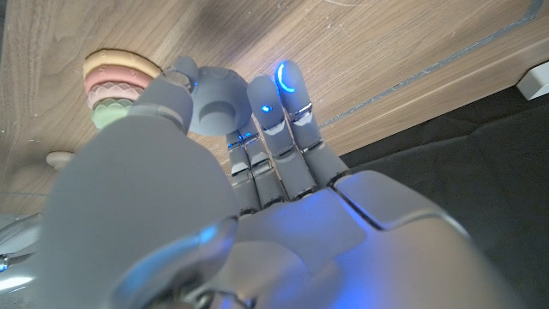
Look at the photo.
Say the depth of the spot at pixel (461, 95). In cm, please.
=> Around 46.4cm.
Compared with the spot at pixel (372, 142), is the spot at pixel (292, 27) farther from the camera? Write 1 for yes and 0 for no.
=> 0
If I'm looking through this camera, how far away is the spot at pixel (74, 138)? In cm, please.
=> Around 34.4cm.
